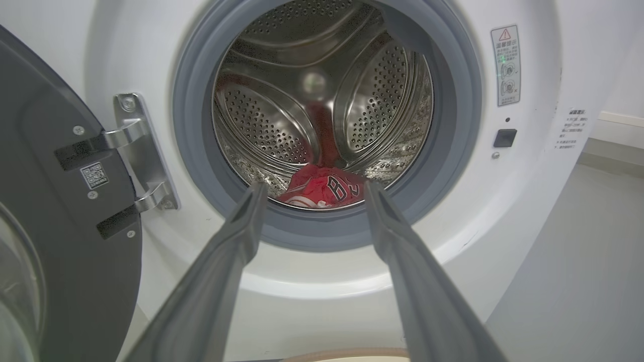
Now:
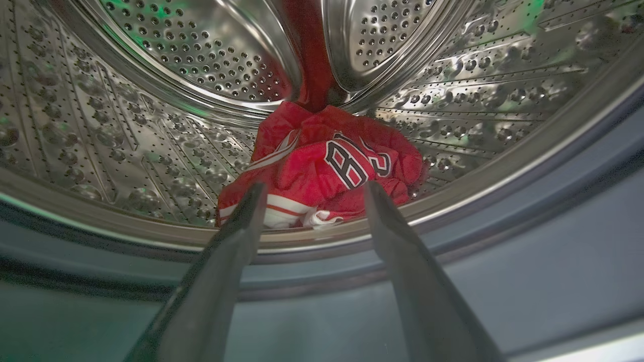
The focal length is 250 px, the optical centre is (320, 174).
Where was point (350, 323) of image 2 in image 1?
[325, 229]
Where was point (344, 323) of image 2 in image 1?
[323, 229]
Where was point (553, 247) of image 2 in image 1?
[396, 198]
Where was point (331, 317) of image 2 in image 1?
[318, 227]
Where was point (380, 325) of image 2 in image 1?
[336, 229]
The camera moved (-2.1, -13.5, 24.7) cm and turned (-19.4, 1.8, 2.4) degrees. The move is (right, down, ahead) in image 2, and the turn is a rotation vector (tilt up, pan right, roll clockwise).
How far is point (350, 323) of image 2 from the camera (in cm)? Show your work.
Same point in image 1: (325, 229)
Lens distortion: small
Without the rotation = (325, 229) rotated by (19.4, -1.8, -2.4) degrees = (318, 143)
Shift in y = 143 - 323 = -180 px
Pixels from centre = 143 - 174 = -31 px
Depth = (focal length * move down - pixels from centre * move ahead) / shift = (250 * (-13.5) - (-31) * 24.7) / (-180) = (-3375 - (-765.7)) / (-180) = -2609.3 / (-180) = 14.5 cm
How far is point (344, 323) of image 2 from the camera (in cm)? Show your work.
Same point in image 1: (323, 229)
Lens distortion: small
Without the rotation = (323, 229) rotated by (19.4, -1.8, -2.4) degrees = (316, 143)
Shift in y = 143 - 323 = -180 px
Pixels from centre = 143 - 174 = -31 px
Depth = (focal length * move down - pixels from centre * move ahead) / shift = (250 * (-13.5) - (-31) * 24.7) / (-180) = (-3375 - (-765.7)) / (-180) = -2609.3 / (-180) = 14.5 cm
